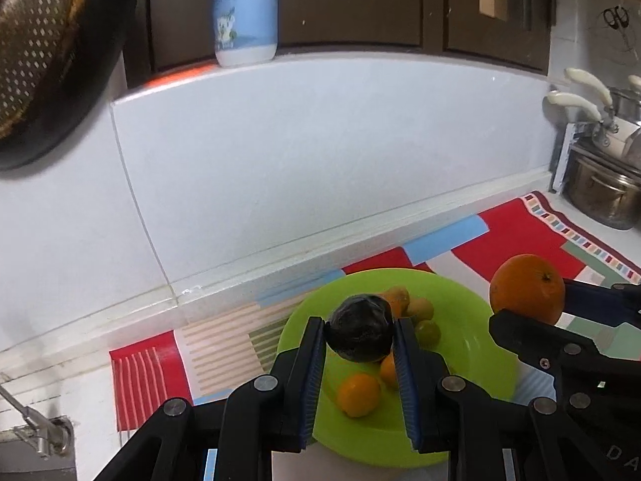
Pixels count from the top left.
From which side of the photo should a sideways-moving cover start so that the orange at pixel (x=527, y=286) stays visible longer than the dark fruit at pixel (x=358, y=329), left or right? Left.
Cropping in from just one edge, from which edge, top or bottom, would the soap bottle at pixel (x=255, y=34) survive longer than the orange at pixel (x=527, y=286)? Bottom.
If the orange at pixel (x=527, y=286) rolls and bumps the dark fruit at pixel (x=358, y=329), does the dark fruit at pixel (x=358, y=329) get pushed left or right as the camera sees it? Left.
